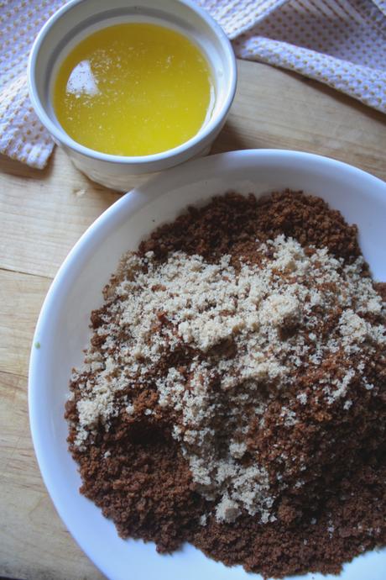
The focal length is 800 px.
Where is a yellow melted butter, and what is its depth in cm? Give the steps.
Position in the image: (133, 90)
Opposite edges: (53, 98), (212, 83)
Apparent size = sqrt((212 - 53)^2 + (98 - 83)^2) = 160 px
Physical size ≈ 7.1 cm
Depth = focal length * physical size / apparent size = 800 * 7.1 / 160 = 35.5 cm
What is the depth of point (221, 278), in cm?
35.1
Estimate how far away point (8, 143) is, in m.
0.376
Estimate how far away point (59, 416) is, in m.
0.345
